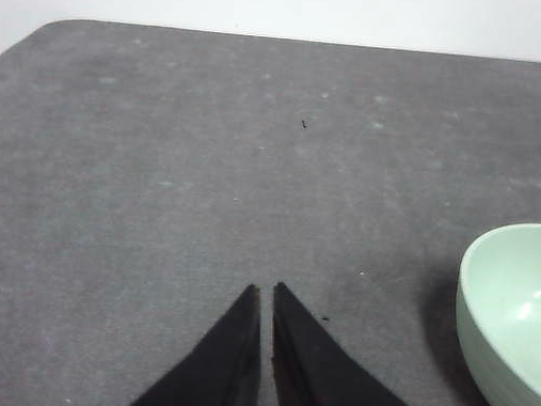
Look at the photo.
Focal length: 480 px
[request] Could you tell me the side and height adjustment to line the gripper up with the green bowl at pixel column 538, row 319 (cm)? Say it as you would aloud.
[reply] Right: fifteen centimetres / down: ten centimetres.
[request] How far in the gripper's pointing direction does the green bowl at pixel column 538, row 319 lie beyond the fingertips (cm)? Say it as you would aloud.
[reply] Thirteen centimetres.
